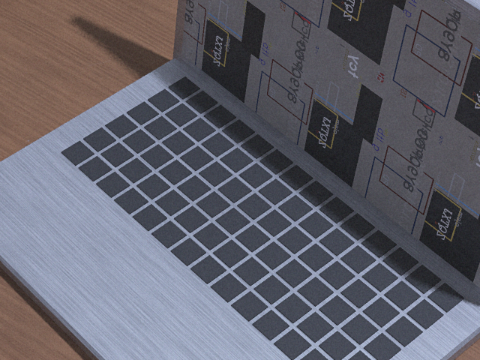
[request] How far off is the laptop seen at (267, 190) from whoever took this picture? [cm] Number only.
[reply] 86.6
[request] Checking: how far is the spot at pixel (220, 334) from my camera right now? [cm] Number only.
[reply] 79.0
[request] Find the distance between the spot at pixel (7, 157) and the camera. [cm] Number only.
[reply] 88.3
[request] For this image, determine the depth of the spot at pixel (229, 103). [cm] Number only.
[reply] 92.1
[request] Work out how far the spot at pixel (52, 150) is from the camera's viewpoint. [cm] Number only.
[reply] 88.8
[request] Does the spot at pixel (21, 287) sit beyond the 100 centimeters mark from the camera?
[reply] No.
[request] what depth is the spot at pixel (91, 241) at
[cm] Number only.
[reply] 83.7
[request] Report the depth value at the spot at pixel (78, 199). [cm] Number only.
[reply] 86.0
